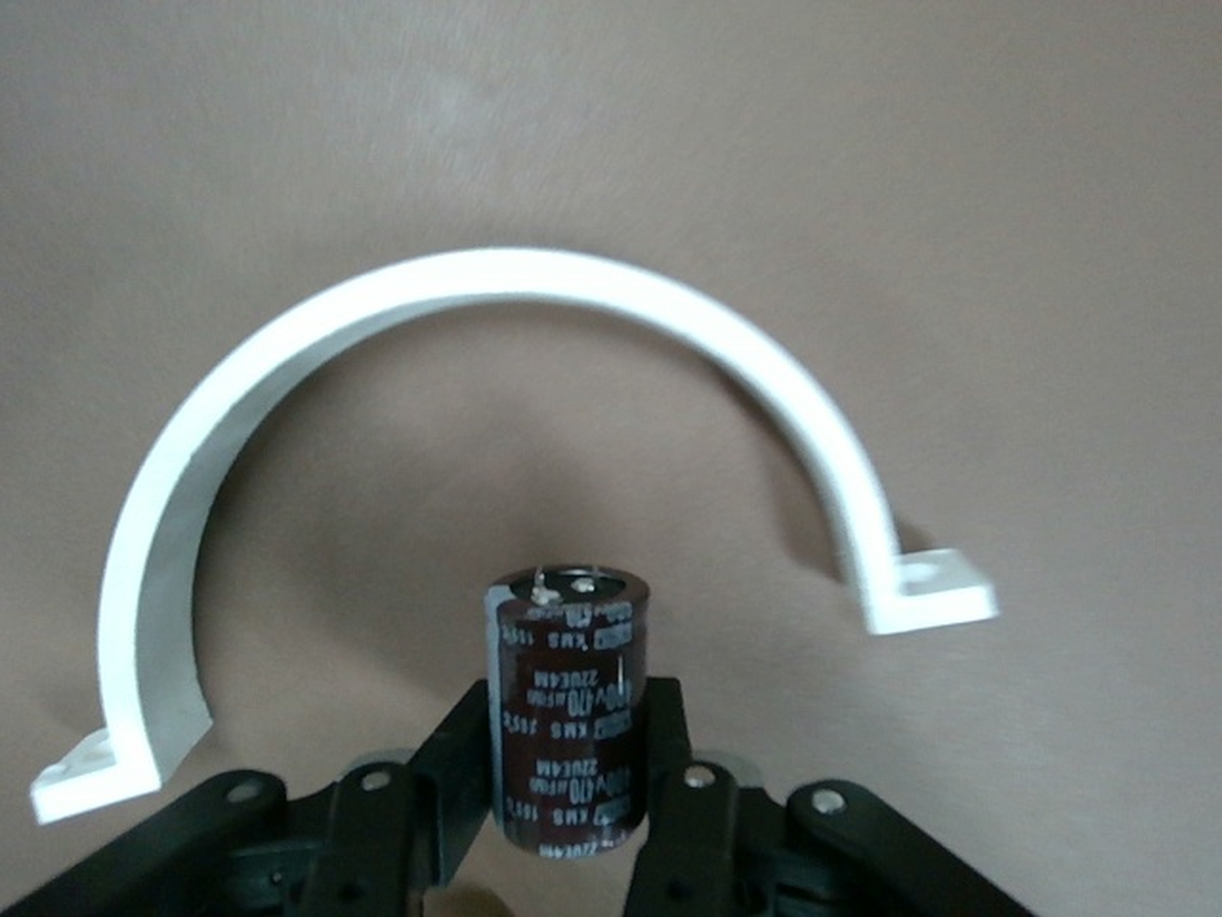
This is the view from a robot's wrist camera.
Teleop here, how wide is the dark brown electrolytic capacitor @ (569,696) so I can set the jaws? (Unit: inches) 1.1
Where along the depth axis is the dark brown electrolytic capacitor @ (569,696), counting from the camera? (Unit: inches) 5.0
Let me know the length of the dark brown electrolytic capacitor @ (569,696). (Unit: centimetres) 5.1
